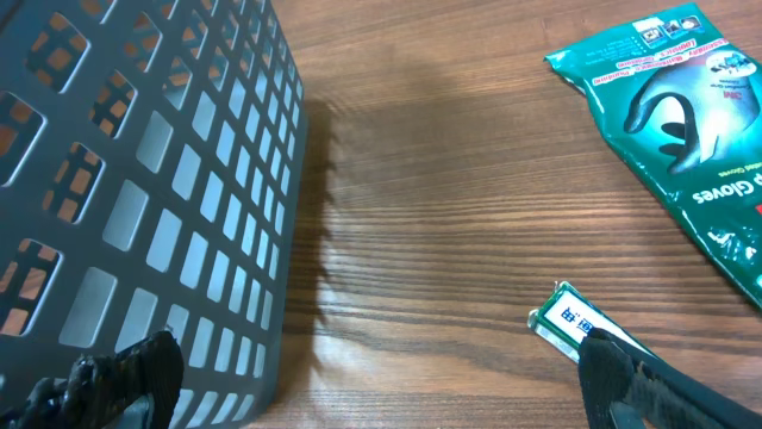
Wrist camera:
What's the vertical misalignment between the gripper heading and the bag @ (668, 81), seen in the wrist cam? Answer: 3.2 cm up
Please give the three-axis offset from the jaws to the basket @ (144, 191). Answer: 9.8 cm left, then 1.1 cm up, then 7.6 cm forward
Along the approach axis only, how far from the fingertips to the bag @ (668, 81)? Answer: 26.6 cm
